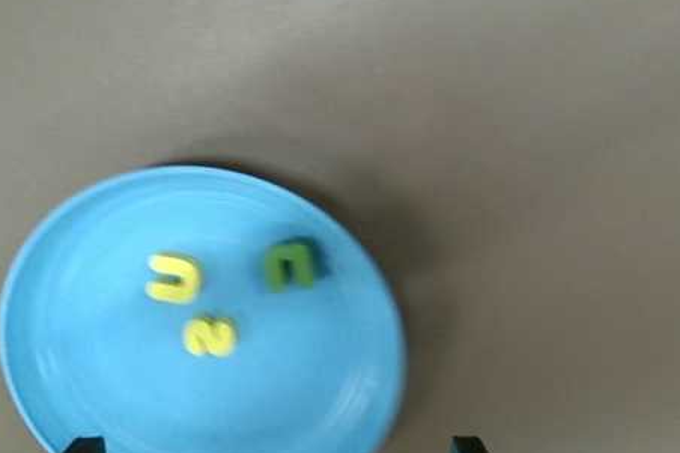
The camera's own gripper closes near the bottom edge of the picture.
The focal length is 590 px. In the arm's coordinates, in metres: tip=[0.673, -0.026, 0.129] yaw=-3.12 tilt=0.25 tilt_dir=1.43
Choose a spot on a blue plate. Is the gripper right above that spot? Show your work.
Blue plate: at (72, 380)
Going straight down, the gripper lands at: (305, 273)
Error right in the image ≈ -0.123 m
Error up in the image ≈ -0.058 m
Image right, in the arm's axes = (cos(yaw), sin(yaw)) = (cos(-3.12), sin(-3.12)) = (-1.000, -0.022)
Image up, in the arm's axes = (-sin(yaw), cos(yaw)) = (0.022, -1.000)
Move = error right * image right + error up * image up = -0.123 * (-1.000, -0.022) + (-0.058) * (0.022, -1.000) = (0.122, 0.061) m
Goal = tip + move = (0.673, -0.026) + (0.122, 0.061) = (0.795, 0.035) m
Length of the move = sqrt(0.122^2 + 0.061^2) = 0.136 m
Lined up (within 0.02 m)? 0.136 >= 0.02, so no
